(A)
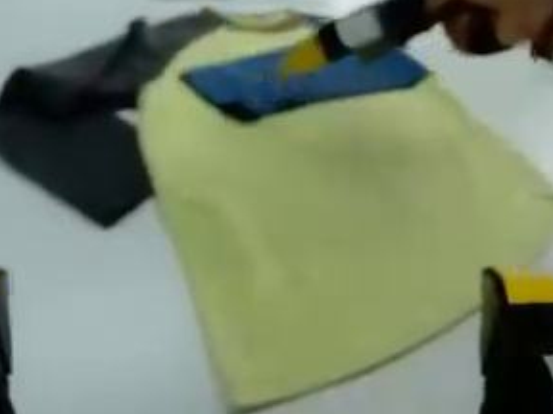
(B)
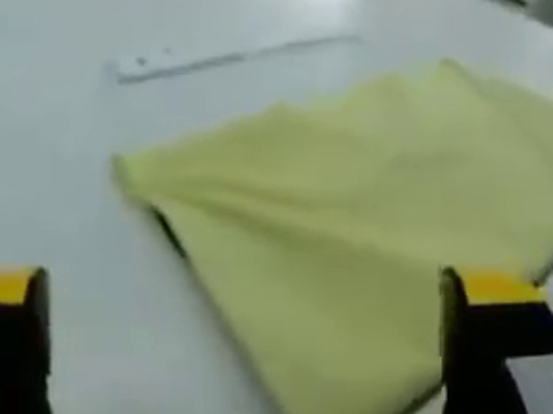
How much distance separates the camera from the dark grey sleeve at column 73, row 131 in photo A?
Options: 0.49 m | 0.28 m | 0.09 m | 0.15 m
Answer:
0.28 m
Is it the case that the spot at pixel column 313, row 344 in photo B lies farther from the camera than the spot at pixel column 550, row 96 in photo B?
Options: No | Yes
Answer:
No
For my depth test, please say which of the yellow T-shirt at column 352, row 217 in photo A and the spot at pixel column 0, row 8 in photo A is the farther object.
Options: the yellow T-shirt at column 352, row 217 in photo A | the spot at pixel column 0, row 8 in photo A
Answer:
the spot at pixel column 0, row 8 in photo A
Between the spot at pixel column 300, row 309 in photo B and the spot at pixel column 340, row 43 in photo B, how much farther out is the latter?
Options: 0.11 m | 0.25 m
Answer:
0.25 m
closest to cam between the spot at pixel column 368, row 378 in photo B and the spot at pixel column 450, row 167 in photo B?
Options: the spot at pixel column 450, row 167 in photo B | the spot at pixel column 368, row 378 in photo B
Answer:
the spot at pixel column 368, row 378 in photo B
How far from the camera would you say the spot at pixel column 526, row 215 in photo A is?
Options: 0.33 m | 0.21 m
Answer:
0.33 m
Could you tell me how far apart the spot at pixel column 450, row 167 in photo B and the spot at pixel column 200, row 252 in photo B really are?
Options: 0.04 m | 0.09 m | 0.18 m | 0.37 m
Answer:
0.18 m
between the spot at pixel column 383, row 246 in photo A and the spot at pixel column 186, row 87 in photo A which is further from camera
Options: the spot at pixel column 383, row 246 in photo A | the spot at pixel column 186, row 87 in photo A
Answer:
the spot at pixel column 186, row 87 in photo A
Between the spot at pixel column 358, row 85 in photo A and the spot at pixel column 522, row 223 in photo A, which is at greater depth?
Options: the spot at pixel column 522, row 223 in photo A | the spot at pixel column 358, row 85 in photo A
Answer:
the spot at pixel column 358, row 85 in photo A
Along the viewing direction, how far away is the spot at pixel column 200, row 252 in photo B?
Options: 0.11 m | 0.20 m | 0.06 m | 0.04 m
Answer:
0.20 m
